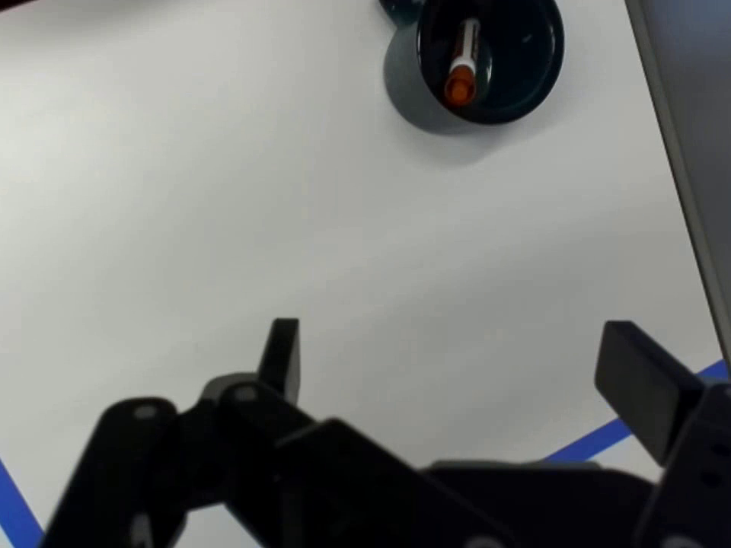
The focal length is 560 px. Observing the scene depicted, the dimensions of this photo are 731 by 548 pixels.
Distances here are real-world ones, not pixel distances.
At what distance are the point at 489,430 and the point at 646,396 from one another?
0.379m

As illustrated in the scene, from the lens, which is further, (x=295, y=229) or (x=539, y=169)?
(x=539, y=169)

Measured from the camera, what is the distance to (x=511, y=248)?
482 millimetres

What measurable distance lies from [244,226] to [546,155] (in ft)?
0.853

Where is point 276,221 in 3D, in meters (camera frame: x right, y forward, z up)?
(-0.069, 0.429, 0.041)

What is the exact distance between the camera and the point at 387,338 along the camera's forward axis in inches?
18.22

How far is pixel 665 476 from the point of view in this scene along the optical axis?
88 millimetres

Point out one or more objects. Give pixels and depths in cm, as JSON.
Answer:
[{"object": "marker", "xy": [461, 65], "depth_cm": 36.1}]

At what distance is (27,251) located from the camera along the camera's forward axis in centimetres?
38.7

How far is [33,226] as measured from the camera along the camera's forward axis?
387 mm

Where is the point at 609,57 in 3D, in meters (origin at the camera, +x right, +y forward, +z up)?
(0.206, 0.484, 0.184)

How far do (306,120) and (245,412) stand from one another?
0.354 metres

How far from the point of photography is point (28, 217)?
0.386 meters

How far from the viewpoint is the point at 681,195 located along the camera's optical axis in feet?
1.701

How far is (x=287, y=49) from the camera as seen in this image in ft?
1.382

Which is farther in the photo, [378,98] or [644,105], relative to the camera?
[644,105]

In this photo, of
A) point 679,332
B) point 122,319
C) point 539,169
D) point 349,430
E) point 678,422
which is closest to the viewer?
point 349,430

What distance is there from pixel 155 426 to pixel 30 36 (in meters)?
0.385
